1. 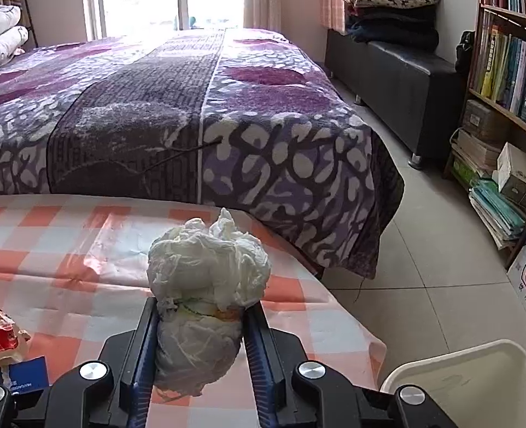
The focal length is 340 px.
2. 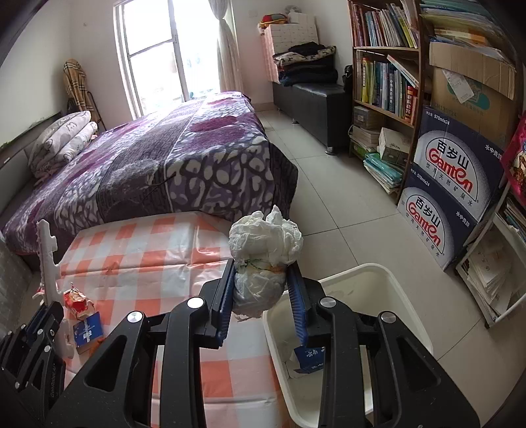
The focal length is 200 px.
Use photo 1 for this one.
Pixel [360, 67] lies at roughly 1.638 m from the camera.
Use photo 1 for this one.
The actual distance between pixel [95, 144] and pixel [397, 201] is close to 0.515 m.
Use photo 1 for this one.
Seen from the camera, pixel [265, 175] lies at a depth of 0.499 m.
